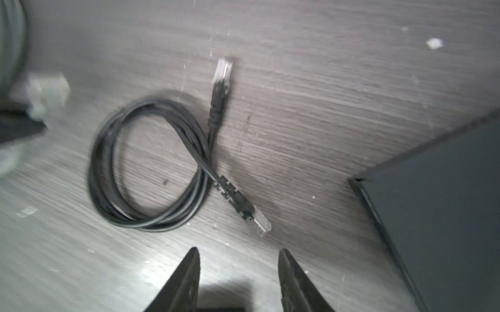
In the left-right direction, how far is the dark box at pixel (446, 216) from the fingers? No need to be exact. Right by 10 centimetres
